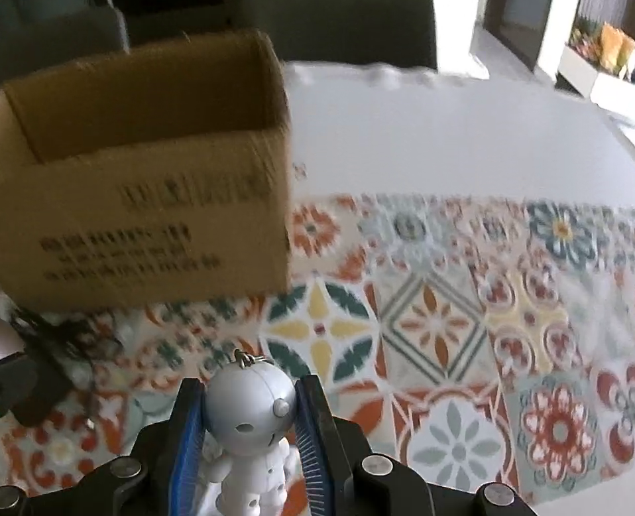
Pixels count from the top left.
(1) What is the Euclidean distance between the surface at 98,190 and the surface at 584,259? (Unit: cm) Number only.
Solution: 43.5
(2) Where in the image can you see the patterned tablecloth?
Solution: 474,318
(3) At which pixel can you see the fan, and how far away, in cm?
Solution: Fan not visible.
